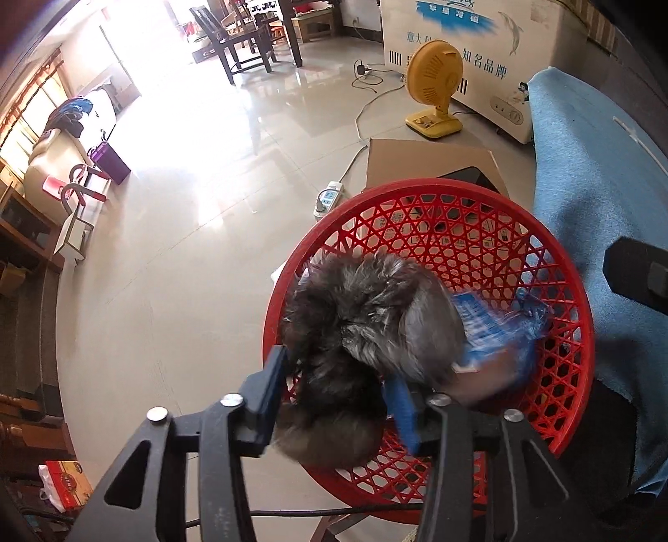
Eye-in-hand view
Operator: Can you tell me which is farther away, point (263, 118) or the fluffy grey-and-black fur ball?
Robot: Point (263, 118) is deeper.
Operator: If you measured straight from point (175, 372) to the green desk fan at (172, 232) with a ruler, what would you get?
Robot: This image doesn't seem to have a green desk fan in it.
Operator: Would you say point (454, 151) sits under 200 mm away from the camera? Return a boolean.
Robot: False
